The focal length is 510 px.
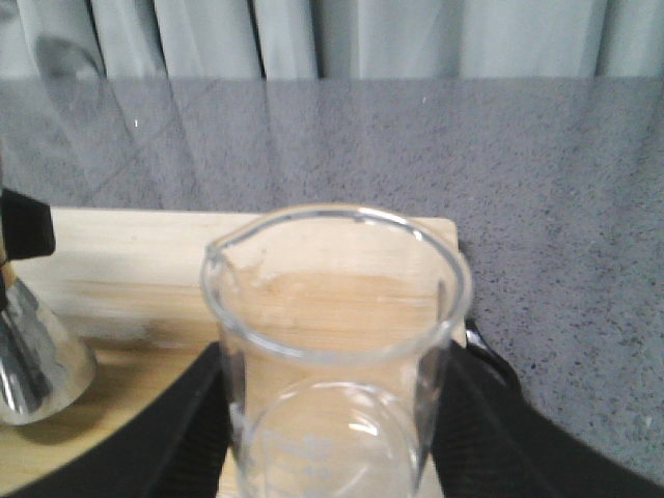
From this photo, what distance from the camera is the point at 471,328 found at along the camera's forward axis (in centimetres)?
23.6

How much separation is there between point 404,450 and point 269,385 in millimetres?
35

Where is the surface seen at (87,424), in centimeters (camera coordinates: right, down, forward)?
(-9.8, 7.3, 20.2)

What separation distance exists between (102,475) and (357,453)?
5.9 centimetres

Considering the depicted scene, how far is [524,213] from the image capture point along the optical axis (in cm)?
33.9

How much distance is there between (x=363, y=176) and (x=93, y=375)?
9.53 inches

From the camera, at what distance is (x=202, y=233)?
0.308m

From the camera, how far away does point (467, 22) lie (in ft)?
1.788

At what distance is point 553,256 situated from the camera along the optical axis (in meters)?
0.298

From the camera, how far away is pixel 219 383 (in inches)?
3.79

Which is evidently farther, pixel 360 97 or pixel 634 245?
pixel 360 97

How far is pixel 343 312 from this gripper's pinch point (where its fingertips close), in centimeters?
1.5

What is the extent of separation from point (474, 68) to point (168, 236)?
0.409 m

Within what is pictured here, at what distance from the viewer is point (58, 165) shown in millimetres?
442

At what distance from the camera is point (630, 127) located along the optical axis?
1.424 ft

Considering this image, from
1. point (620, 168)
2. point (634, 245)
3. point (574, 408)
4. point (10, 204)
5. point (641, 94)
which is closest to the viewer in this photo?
point (10, 204)

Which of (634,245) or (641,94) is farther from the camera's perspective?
(641,94)

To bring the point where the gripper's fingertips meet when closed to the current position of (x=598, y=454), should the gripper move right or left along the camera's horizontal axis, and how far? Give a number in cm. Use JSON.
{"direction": "right", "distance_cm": 3.5}

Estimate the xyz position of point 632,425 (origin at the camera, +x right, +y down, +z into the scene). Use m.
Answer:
(0.119, 0.075, 0.205)

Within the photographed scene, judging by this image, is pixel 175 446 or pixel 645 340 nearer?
pixel 175 446

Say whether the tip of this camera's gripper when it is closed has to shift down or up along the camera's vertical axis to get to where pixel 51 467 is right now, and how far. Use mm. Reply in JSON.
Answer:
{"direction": "down", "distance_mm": 52}

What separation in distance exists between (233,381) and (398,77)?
522 millimetres

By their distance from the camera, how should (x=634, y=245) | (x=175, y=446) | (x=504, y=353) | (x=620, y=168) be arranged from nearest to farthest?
(x=175, y=446), (x=504, y=353), (x=634, y=245), (x=620, y=168)

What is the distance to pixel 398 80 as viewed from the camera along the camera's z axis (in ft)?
1.864

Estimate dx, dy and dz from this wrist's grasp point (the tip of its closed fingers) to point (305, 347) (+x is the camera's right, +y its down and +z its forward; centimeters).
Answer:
(-0.7, -0.8, -0.8)

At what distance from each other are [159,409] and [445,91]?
0.500 m

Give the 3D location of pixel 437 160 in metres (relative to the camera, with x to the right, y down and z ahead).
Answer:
(0.081, -0.063, 0.408)
